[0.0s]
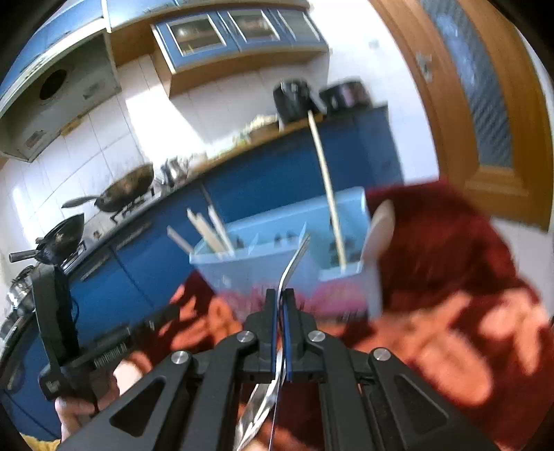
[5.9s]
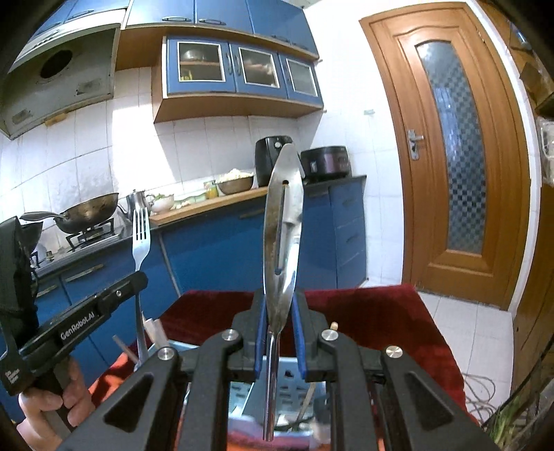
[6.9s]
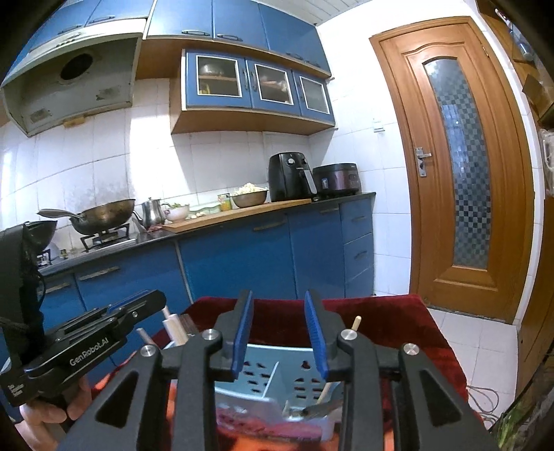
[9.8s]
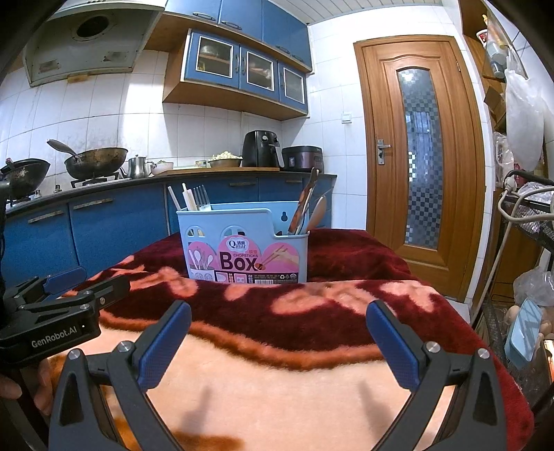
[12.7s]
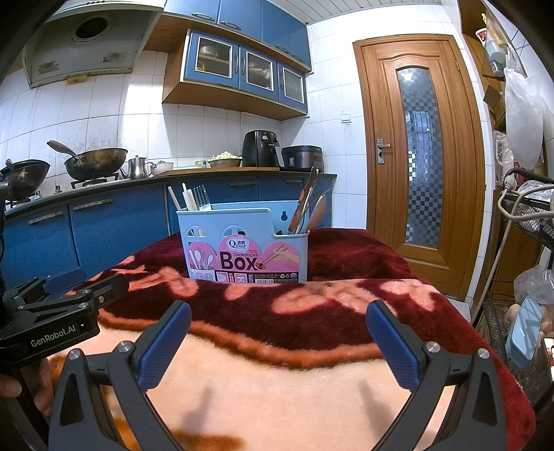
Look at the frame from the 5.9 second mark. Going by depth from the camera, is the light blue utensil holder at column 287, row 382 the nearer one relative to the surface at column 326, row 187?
Yes.
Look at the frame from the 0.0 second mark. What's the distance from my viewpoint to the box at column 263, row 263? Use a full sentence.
Looking through the camera, the box at column 263, row 263 is about 179 millimeters away.
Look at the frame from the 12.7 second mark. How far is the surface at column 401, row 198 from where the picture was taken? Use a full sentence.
The surface at column 401, row 198 lies at roughly 1254 millimeters from the camera.
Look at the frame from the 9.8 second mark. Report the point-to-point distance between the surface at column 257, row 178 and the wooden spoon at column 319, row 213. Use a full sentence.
Taking depth into account, the surface at column 257, row 178 and the wooden spoon at column 319, row 213 are 826 millimeters apart.
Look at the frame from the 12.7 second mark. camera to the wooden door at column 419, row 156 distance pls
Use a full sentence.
The depth of the wooden door at column 419, row 156 is 1095 millimeters.
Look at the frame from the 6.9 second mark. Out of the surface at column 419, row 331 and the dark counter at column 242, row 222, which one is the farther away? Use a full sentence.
Comparing the dark counter at column 242, row 222 and the surface at column 419, row 331, the more distant object is the dark counter at column 242, row 222.
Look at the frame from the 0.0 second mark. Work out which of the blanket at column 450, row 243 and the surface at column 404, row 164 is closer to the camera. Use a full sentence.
Between the blanket at column 450, row 243 and the surface at column 404, row 164, the lens is nearest to the blanket at column 450, row 243.
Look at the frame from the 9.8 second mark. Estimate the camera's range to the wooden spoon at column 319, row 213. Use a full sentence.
From where the picture was taken, the wooden spoon at column 319, row 213 is about 253 millimeters away.
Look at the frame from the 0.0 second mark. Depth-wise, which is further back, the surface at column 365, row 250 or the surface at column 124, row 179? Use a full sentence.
Of the two, the surface at column 365, row 250 and the surface at column 124, row 179, the farther is the surface at column 124, row 179.
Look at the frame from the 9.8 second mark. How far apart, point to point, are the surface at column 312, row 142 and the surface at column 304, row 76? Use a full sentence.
As the crow flies, the surface at column 312, row 142 to the surface at column 304, row 76 is 643 millimeters.
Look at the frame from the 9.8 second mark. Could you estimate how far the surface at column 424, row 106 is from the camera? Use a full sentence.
The depth at the surface at column 424, row 106 is 953 millimeters.
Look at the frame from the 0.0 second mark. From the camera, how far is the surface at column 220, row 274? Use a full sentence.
The surface at column 220, row 274 sits 215 millimeters from the camera.
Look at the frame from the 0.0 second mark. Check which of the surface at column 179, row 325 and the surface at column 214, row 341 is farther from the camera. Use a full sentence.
Out of the surface at column 179, row 325 and the surface at column 214, row 341, the one further from the camera is the surface at column 179, row 325.
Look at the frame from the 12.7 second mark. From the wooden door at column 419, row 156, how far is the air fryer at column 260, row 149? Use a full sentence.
A straight line from the wooden door at column 419, row 156 to the air fryer at column 260, row 149 would be 1056 millimeters long.
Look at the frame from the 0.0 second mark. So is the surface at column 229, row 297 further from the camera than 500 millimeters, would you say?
No.
